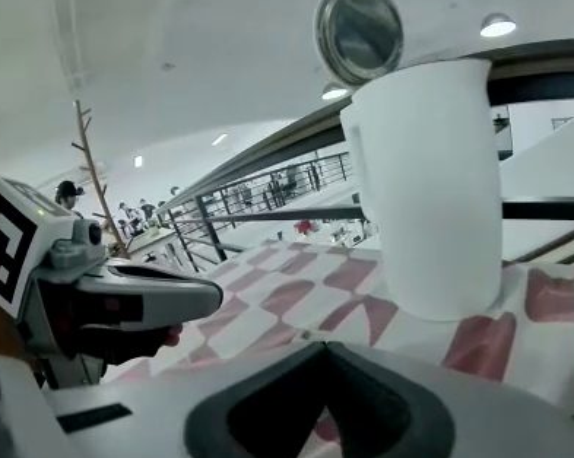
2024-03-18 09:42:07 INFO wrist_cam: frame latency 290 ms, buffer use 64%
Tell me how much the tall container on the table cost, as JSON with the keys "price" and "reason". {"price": null, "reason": "The photo doesn't show what the container cost."}
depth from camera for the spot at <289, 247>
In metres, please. 0.54m
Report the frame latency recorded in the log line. The recorded frame latency is 290 ms.
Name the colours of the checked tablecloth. The tablecloth is white and a dull red.
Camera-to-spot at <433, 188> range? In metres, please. 0.15m
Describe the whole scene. A tall white container stands on a checked cloth, with a round metallic object above it and gripper parts in the foreground. Behind the table there are dark railings and a bright indoor space with white walls and ceiling lights. A few people can be seen in the background on the left.
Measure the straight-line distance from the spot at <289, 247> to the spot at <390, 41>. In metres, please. 0.45m
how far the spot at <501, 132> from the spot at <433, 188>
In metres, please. 6.79m
